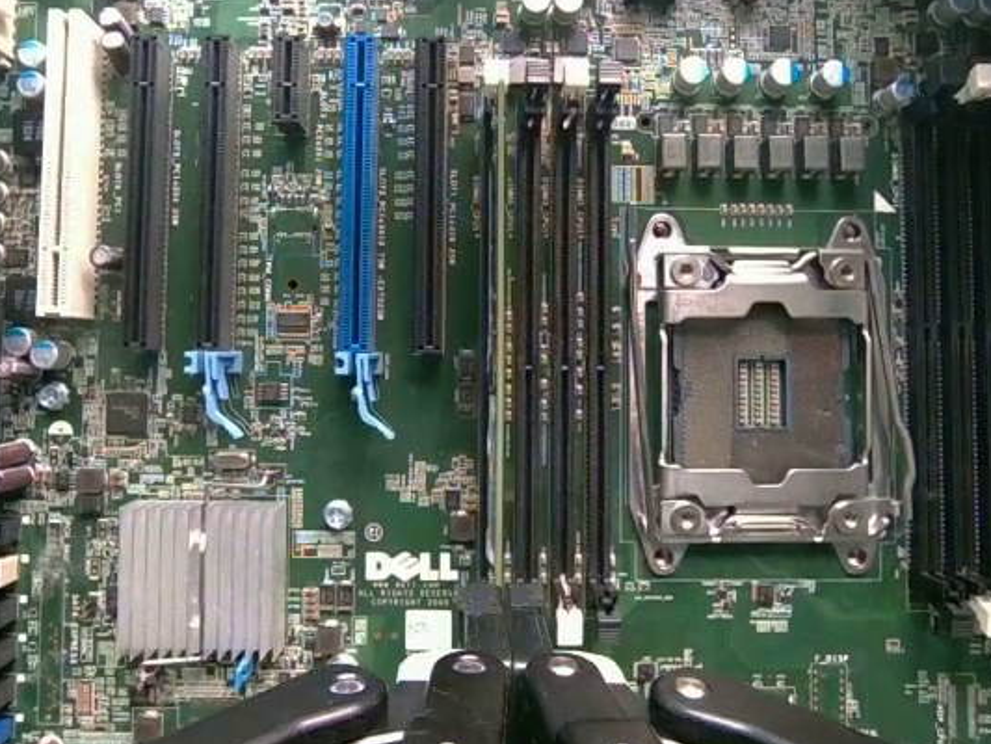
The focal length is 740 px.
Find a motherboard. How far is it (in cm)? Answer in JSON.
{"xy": [426, 255], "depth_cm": 21.1}
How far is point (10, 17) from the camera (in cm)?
21.3
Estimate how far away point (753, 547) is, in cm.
21.1
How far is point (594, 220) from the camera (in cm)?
21.3
